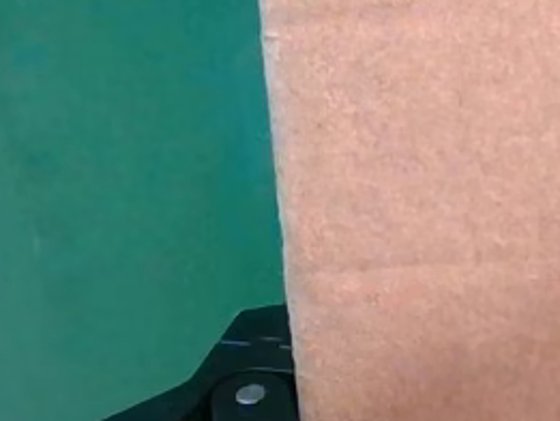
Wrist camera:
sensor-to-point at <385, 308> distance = 10.9 cm
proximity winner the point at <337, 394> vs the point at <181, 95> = the point at <337, 394>
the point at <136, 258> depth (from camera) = 80.6 cm
